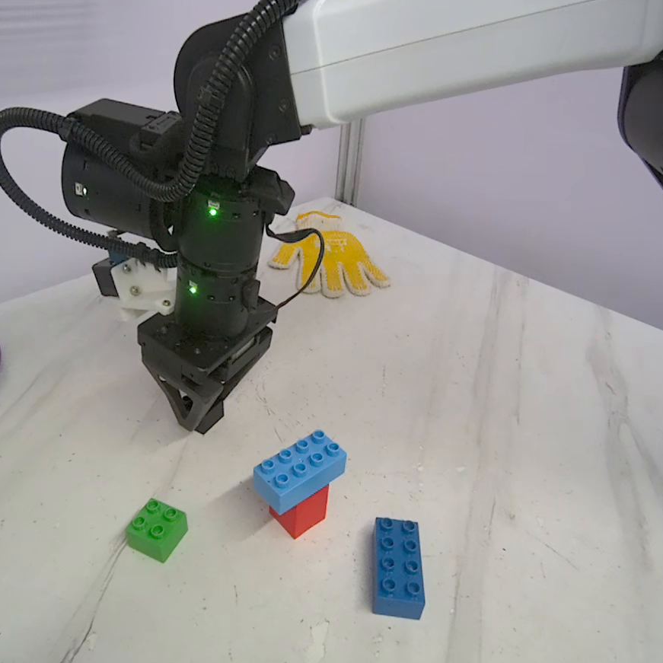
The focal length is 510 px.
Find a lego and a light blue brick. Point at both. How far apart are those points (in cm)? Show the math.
Lego: pixel (396, 536), depth ≈ 38.1 cm
Light blue brick: pixel (305, 466), depth ≈ 36.5 cm
Gap in the image plane ≈ 8.5 cm
Depth gap = 38.1 - 36.5 = 1.6 cm
Total distance = √(gap in the image plane² + depth gap²) = √(8.5² + 1.6²) = 8.6 cm
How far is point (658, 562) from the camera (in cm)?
39.8
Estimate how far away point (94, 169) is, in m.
0.315
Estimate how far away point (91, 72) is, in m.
0.598
